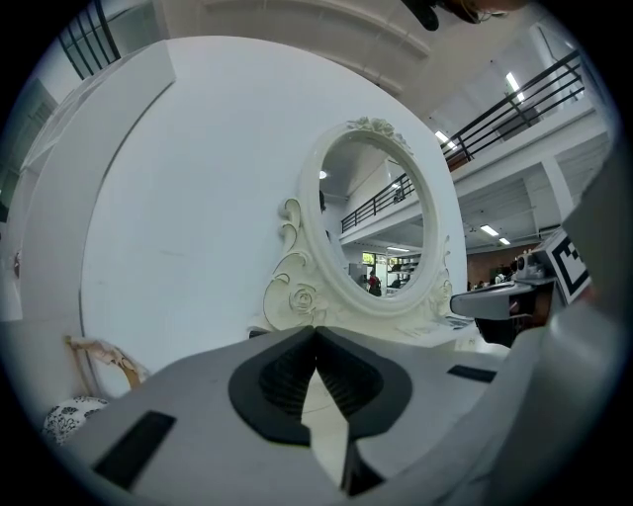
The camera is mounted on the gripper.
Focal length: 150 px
camera-to-spot at pixel (209,172) distance: 323 millimeters
the spot at pixel (255,232) to the spot at pixel (312,291) dist: 183 millimeters
the spot at pixel (279,213) distance from viewpoint: 343 millimeters
